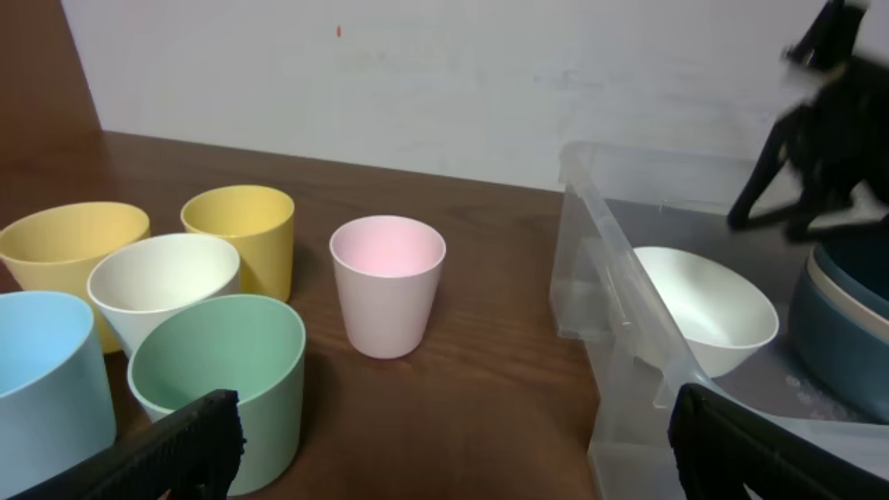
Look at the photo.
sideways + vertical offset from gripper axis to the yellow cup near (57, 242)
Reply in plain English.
The gripper should go 0.264 metres to the left and 0.056 metres down.
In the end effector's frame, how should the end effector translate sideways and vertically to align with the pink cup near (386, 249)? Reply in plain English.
Aligning the claw with the pink cup near (386, 249) in the gripper's own frame takes 0.046 metres to the left and 0.077 metres down.
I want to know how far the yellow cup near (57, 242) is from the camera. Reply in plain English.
Roughly 0.302 metres from the viewpoint.
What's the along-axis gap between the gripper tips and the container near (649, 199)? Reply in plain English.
Roughly 0.286 metres ahead of the tips.
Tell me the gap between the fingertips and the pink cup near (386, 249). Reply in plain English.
0.253 metres away.
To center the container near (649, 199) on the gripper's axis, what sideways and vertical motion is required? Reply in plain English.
To line the gripper up with the container near (649, 199) in its own frame, it should move 0.168 metres to the right and 0.054 metres down.
